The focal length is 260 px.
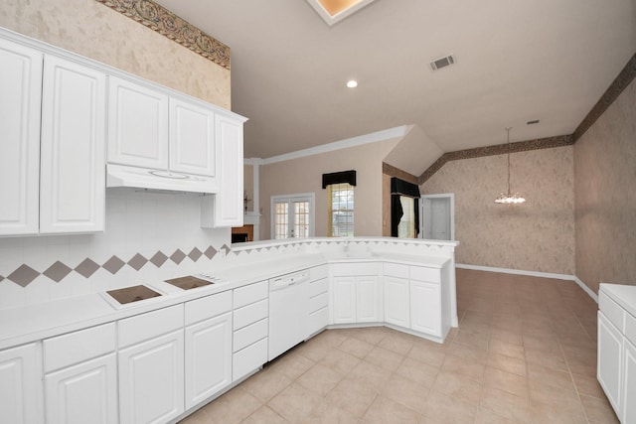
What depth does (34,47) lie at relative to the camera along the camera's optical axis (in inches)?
53.5

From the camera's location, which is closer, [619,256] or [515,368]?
[515,368]

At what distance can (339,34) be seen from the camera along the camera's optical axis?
235 centimetres

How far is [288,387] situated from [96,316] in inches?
58.2

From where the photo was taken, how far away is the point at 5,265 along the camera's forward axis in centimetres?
145

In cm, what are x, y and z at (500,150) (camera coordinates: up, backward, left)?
(150, -623, -445)

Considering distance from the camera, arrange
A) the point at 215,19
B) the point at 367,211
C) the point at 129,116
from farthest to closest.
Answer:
1. the point at 367,211
2. the point at 215,19
3. the point at 129,116

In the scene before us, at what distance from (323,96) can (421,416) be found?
11.8 feet

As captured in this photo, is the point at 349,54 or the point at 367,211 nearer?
the point at 349,54

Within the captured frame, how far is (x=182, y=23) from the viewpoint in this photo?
2211 millimetres

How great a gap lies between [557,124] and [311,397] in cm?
626

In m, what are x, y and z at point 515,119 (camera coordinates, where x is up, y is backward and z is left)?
(1.64, -4.54, -3.51)

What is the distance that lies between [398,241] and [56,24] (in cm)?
380

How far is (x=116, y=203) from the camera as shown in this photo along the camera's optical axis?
6.19ft

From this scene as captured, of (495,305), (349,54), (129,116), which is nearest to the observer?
(129,116)

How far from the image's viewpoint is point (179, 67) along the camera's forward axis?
7.28 ft

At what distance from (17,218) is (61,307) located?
1.80ft

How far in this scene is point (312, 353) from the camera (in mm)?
2598

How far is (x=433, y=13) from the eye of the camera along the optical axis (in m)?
2.10

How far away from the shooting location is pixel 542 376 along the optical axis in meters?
2.24

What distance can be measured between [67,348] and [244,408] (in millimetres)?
1202

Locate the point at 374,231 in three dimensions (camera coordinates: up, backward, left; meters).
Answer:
(-0.40, -5.11, -1.12)
